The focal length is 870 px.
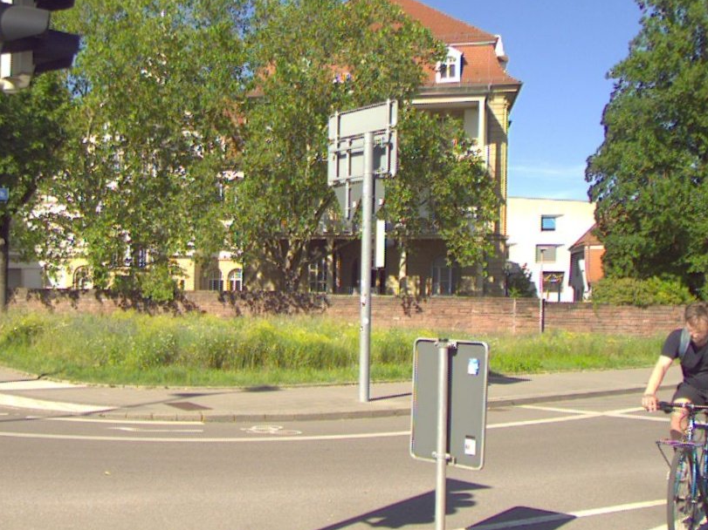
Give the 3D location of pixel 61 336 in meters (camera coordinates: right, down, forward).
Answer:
(-6.65, 1.56, 18.96)

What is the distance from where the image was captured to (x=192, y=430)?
11.3m

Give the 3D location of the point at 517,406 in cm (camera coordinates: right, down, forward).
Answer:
(282, 246, 1643)

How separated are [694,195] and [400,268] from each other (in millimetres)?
17121

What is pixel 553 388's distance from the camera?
19.4m

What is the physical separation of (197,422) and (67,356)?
23.7 feet

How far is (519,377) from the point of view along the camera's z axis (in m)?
21.7

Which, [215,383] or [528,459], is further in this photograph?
[215,383]

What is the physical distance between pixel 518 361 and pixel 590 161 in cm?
5900

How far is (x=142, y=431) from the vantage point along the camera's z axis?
10773 millimetres

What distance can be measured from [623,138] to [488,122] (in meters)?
19.1

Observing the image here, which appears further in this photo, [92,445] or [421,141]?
[421,141]

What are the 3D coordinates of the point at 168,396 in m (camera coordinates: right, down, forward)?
(-3.11, 2.14, 14.28)

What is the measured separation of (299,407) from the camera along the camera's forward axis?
45.4 feet

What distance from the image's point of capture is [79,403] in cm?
1309

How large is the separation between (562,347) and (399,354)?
8302mm

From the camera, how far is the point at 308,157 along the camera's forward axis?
39.6 metres

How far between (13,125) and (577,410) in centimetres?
1986

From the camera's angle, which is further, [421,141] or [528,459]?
[421,141]

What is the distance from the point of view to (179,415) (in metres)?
12.7

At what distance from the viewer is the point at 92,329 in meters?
19.6

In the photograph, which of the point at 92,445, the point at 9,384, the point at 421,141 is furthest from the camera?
the point at 421,141

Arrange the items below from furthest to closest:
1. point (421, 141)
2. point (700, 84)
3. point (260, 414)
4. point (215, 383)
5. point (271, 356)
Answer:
point (700, 84) → point (421, 141) → point (271, 356) → point (215, 383) → point (260, 414)
